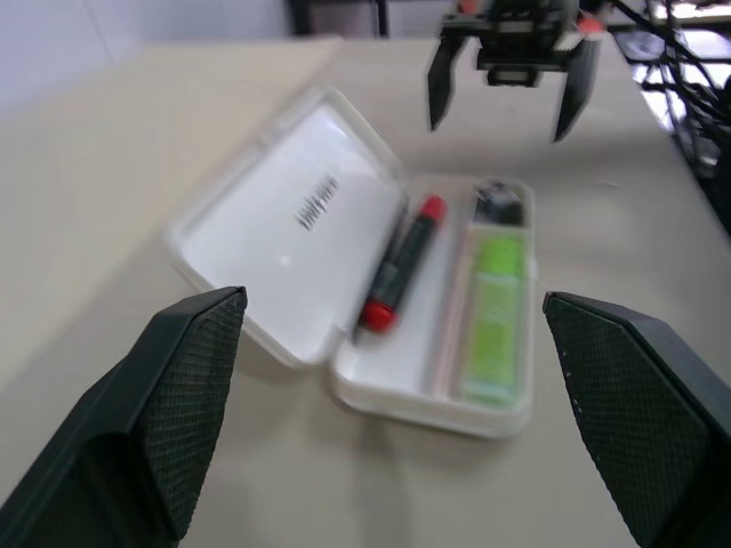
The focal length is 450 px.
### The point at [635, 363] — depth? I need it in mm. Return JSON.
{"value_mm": 69}

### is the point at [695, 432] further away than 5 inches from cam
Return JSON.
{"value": false}

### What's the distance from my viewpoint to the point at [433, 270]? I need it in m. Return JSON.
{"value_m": 0.279}

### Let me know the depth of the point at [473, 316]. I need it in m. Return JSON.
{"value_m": 0.246}

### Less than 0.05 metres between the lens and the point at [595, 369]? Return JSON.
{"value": false}

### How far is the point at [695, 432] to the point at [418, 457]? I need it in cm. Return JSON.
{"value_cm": 14.9}

